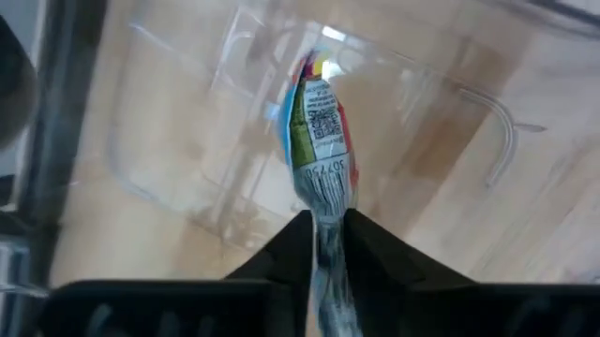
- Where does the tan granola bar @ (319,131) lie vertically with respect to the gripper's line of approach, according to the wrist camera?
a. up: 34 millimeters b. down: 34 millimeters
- a
